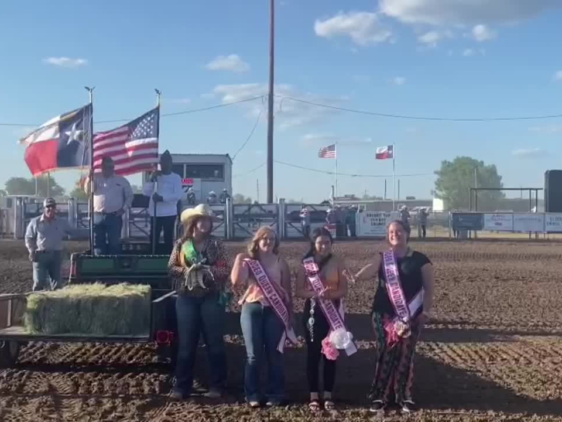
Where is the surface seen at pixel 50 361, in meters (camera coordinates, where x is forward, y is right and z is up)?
(8.53, -2.78, -1.82)

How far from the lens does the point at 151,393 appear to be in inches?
281

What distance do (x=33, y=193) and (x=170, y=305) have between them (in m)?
57.6

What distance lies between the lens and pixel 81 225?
92.0ft

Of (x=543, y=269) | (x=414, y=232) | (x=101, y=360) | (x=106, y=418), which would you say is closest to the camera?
(x=106, y=418)

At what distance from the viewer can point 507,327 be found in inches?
444

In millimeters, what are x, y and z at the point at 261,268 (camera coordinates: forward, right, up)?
(6685, -179, -536)

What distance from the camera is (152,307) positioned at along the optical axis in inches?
280

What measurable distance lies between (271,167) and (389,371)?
2594 centimetres

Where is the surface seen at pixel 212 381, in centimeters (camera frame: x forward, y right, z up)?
(700, -68, -167)

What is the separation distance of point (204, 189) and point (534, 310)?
18.1m

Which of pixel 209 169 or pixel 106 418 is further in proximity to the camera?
pixel 209 169

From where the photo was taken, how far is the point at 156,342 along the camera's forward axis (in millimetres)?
7240

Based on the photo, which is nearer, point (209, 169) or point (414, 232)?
point (209, 169)

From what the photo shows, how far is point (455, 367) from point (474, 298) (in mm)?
6206

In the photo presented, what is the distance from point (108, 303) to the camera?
282 inches

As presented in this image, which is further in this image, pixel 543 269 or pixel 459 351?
pixel 543 269

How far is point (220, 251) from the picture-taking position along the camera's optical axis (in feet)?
23.1

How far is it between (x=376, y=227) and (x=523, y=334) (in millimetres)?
22360

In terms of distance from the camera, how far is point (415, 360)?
8.71m

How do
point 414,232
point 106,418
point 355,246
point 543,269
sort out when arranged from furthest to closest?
1. point 414,232
2. point 355,246
3. point 543,269
4. point 106,418

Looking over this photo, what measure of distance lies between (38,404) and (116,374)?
1367 mm

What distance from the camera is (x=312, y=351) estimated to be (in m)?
6.75
